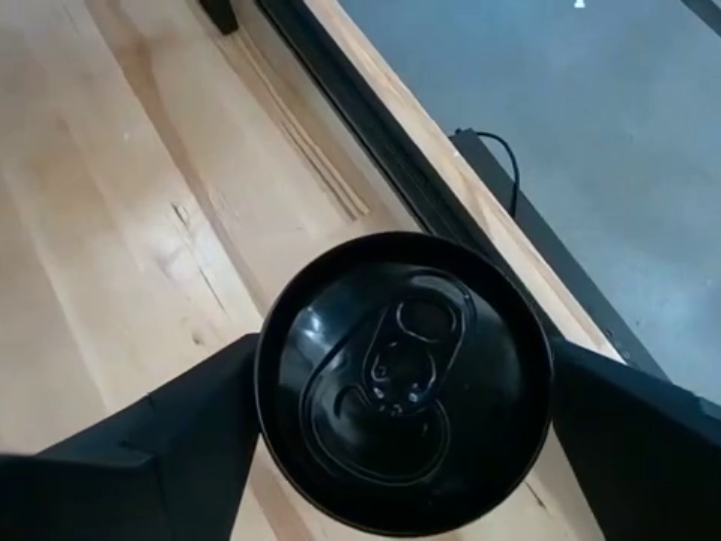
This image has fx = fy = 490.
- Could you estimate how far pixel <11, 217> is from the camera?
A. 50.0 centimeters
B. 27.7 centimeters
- B
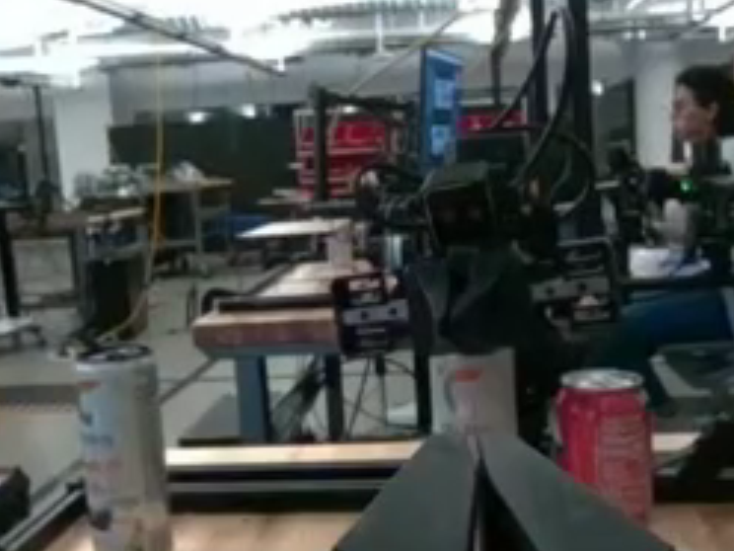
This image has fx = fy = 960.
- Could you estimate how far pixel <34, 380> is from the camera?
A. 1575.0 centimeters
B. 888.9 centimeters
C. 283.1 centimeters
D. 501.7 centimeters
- D
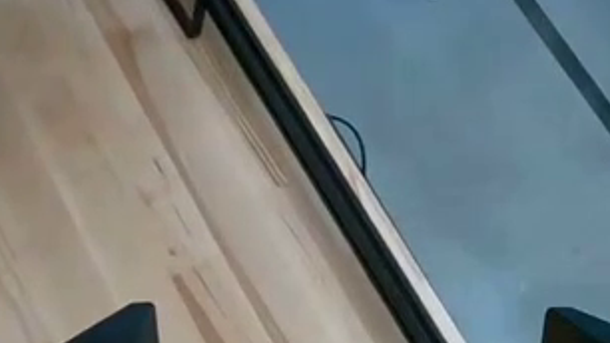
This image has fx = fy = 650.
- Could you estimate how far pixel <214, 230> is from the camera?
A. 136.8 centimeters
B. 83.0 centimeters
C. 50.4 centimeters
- C
